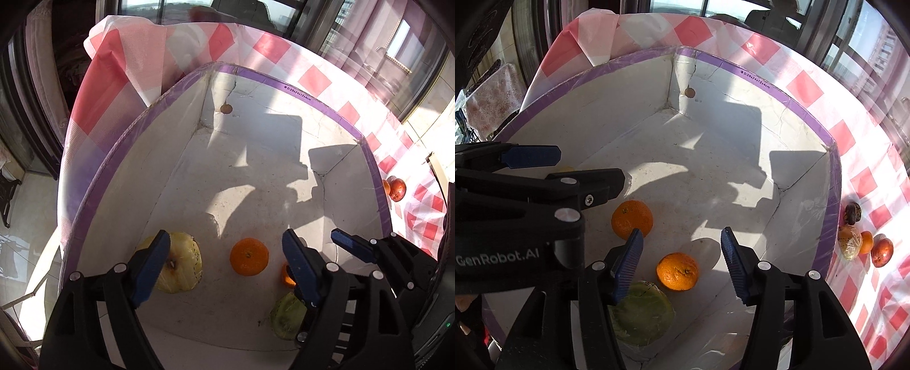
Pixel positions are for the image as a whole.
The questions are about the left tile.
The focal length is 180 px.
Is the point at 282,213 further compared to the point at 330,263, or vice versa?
the point at 282,213

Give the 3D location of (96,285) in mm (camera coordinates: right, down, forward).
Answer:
(-64, 48, 59)

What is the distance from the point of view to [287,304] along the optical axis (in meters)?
0.15

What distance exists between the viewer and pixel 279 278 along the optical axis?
0.619ft

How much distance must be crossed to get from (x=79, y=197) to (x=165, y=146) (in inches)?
4.14

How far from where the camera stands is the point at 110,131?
0.324 feet

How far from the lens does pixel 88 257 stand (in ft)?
0.27

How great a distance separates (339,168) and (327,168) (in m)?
0.03

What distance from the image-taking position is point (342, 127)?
204mm

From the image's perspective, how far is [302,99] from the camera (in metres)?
0.20

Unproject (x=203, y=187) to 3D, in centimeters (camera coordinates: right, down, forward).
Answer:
(-3.0, 0.0, 22.7)

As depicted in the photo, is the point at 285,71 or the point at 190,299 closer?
the point at 190,299

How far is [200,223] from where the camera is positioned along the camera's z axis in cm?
20.3

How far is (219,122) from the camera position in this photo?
10.40 inches

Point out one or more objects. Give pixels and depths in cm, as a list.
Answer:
- wrapped yellow fruit (182, 264): 14.8 cm
- wrapped green fruit (287, 317): 13.6 cm

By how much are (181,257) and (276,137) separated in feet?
0.72

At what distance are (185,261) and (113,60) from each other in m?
0.17

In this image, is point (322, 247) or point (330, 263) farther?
point (322, 247)
